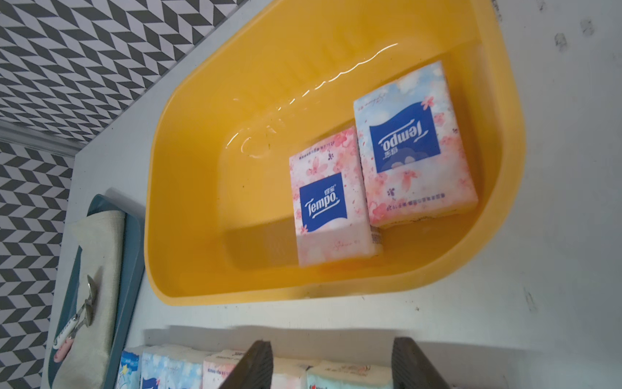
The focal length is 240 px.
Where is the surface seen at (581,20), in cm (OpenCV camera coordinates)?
(13.8, -8.3, 13.1)

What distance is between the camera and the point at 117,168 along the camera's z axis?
0.412 m

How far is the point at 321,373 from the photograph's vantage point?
139mm

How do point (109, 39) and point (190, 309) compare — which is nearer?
point (190, 309)

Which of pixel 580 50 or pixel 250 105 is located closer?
pixel 580 50

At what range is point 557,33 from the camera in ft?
0.443

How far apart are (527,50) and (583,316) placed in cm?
12.9

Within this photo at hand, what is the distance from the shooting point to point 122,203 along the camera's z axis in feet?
1.222

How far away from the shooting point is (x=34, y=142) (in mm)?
556

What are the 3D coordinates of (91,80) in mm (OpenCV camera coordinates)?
(-370, -178, 413)

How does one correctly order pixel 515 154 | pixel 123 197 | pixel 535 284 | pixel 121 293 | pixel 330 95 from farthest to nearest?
pixel 123 197, pixel 121 293, pixel 330 95, pixel 535 284, pixel 515 154

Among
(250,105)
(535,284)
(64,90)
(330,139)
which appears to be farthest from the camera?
(64,90)

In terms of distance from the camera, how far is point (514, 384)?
115 mm

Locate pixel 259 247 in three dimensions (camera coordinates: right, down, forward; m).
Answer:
(-0.044, 0.043, 0.208)

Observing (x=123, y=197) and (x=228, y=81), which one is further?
(x=123, y=197)

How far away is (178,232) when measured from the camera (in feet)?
0.691

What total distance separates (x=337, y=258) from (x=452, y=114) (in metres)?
0.094

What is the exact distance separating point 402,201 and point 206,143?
7.89 inches

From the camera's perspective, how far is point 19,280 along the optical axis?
19.87 inches

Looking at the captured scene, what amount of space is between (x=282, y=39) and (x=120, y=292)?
14.17 inches

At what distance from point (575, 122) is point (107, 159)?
60.4cm

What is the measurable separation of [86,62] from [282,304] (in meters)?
0.461

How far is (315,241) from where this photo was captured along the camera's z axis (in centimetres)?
15.5
